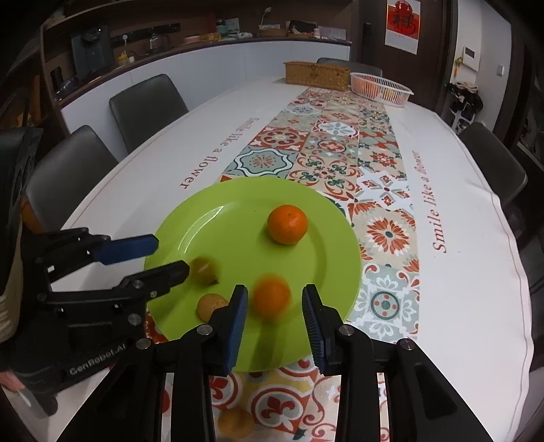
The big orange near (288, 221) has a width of four centimetres.
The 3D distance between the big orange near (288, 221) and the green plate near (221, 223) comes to eight centimetres.
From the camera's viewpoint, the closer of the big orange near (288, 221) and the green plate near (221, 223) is the big orange.
